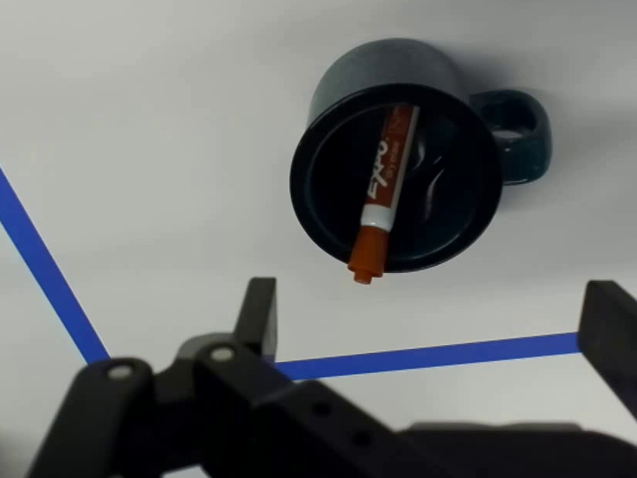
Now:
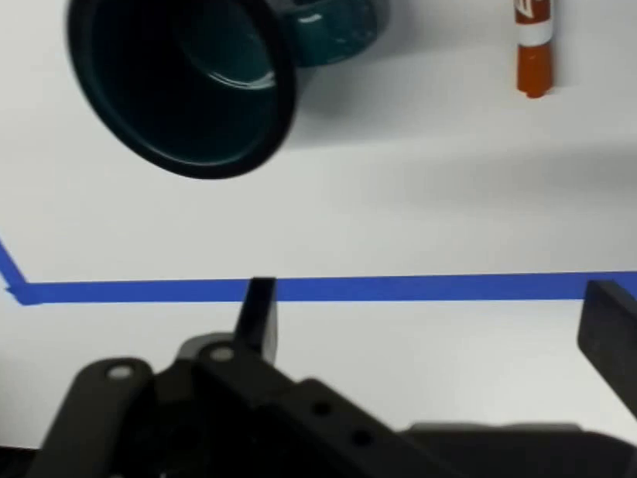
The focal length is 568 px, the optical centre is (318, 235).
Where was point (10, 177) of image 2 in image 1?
[121, 276]
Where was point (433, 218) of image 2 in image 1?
[534, 274]
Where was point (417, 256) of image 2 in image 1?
[516, 306]
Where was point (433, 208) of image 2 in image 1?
[534, 265]
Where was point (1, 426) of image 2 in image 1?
out of view
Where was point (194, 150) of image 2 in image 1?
[390, 252]
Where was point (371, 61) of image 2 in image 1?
hidden
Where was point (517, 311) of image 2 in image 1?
hidden
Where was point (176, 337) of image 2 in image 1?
hidden
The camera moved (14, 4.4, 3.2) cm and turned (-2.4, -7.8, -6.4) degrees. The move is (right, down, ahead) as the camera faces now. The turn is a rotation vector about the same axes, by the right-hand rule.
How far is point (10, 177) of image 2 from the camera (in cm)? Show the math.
Same point in image 1: (121, 276)
Lens distortion: small
Corrected for the turn = (121, 276) rotated by (2.4, 7.8, 6.4) degrees = (202, 234)
Disparity in x = 202 − 10 = 192 px
Pixels from centre = 202 − 318 = -116 px
Depth = (focal length × move right − pixels from centre × move ahead) ÷ disparity = (568 × 14 − (-116) × 3.2) ÷ 192 = (7952 − (-371.2)) ÷ 192 = 8323.2 ÷ 192 = 43.4 cm
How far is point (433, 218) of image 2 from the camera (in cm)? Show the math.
Same point in image 1: (534, 274)
Lens distortion: small
Corrected for the turn = (534, 274) rotated by (2.4, 7.8, 6.4) degrees = (622, 282)
Disparity in x = 622 − 433 = 189 px
Pixels from centre = 622 − 318 = 304 px
Depth = (focal length × move right − pixels from centre × move ahead) ÷ disparity = (568 × 14 − 304 × 3.2) ÷ 189 = (7952 − 972.8) ÷ 189 = 6979.2 ÷ 189 = 36.9 cm
